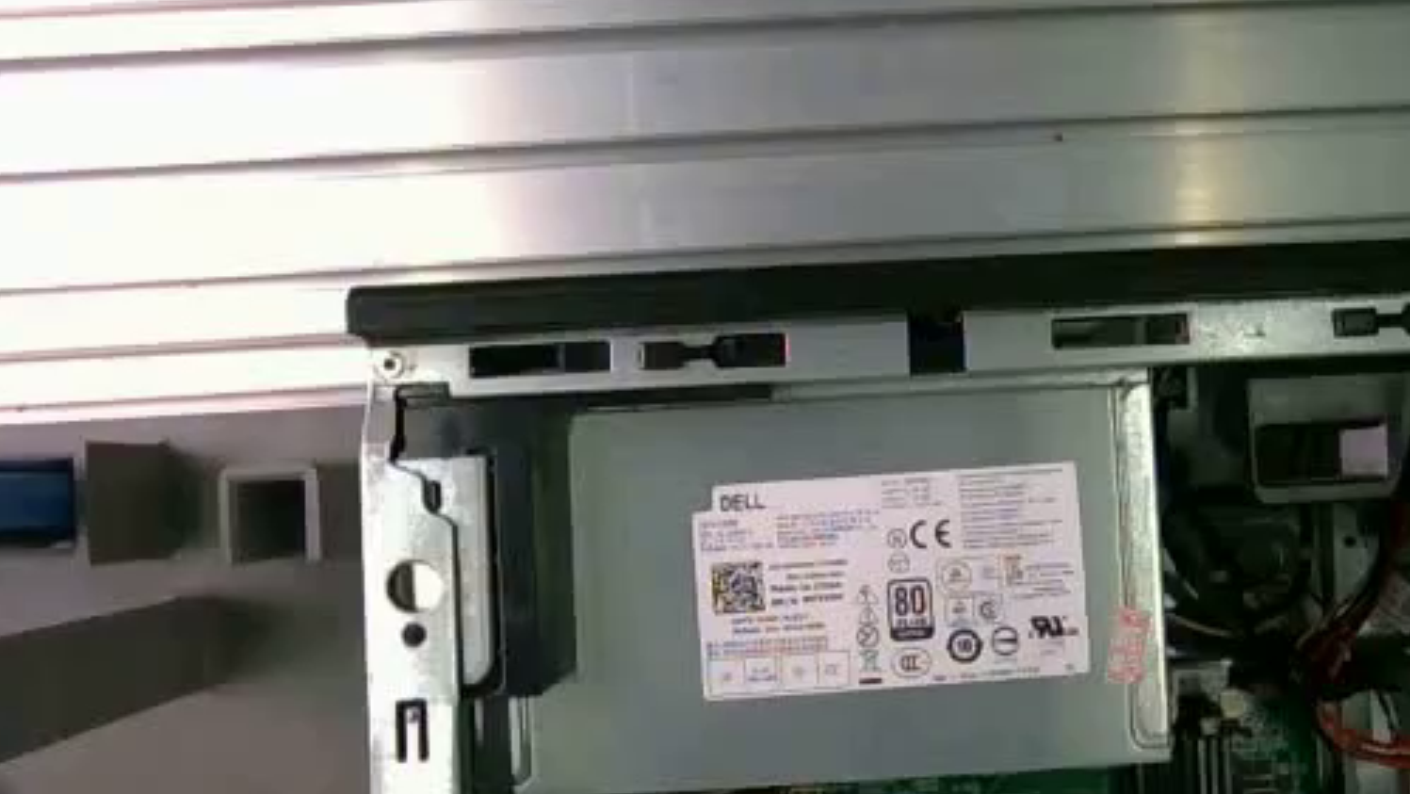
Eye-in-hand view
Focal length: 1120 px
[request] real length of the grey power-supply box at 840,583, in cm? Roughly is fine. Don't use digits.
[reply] Twelve centimetres.
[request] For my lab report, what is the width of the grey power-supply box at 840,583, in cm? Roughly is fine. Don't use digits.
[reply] Eight centimetres.
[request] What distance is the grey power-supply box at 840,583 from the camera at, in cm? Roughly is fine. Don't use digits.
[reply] Twenty-two centimetres.
